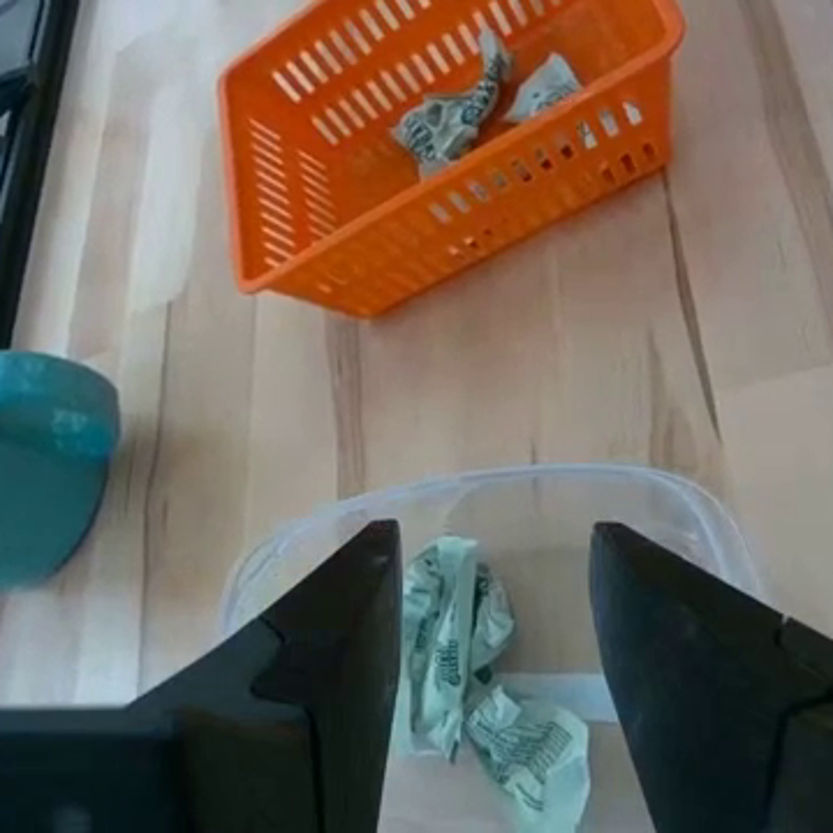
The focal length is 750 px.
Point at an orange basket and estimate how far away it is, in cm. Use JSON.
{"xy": [355, 232], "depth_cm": 22.9}
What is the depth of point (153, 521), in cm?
31.4
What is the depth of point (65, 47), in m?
0.50
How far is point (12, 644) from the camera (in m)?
0.34
